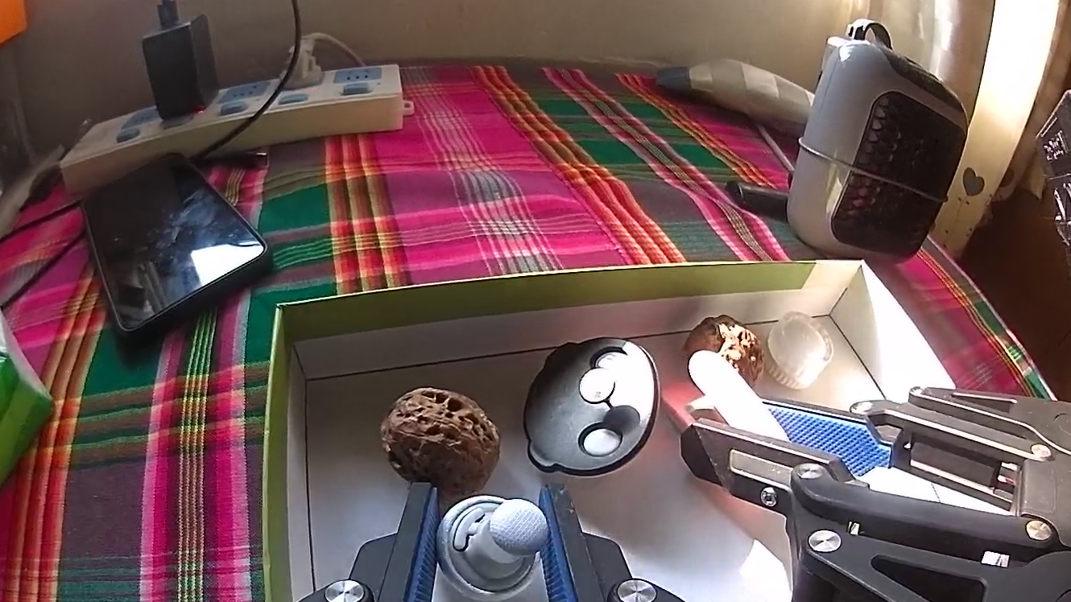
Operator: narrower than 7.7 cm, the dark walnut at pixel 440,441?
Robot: yep
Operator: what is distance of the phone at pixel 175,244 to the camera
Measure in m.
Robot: about 0.192 m
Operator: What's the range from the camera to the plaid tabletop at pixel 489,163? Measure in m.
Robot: about 0.262 m
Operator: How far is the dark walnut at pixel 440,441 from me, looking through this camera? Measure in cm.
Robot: about 11.8 cm
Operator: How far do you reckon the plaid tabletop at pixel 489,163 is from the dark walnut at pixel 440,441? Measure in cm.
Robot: about 19.7 cm
